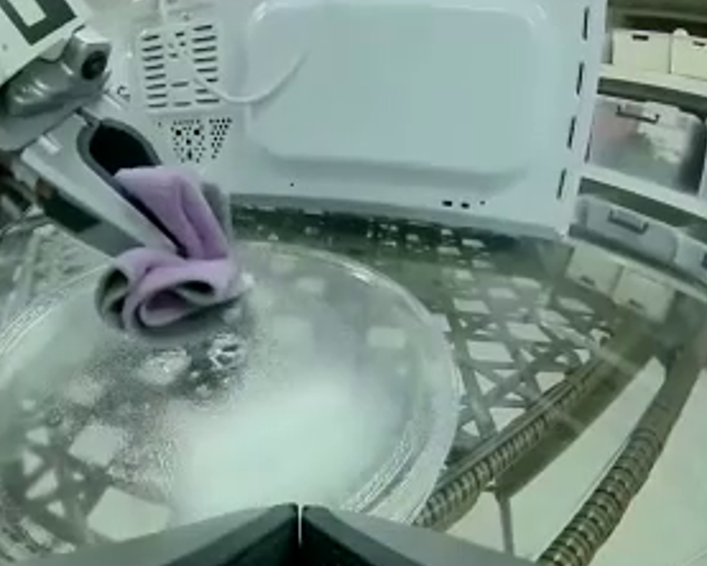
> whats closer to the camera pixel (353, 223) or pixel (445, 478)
pixel (445, 478)
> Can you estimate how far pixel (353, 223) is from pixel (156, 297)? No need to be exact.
0.29 m
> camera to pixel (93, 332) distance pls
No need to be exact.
0.20 m
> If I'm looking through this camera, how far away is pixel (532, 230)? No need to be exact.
0.35 m
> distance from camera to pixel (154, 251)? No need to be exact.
0.19 m
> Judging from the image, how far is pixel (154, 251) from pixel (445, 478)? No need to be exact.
0.18 m
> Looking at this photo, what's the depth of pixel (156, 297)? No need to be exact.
0.19 m
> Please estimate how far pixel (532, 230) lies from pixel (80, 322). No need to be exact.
0.37 m
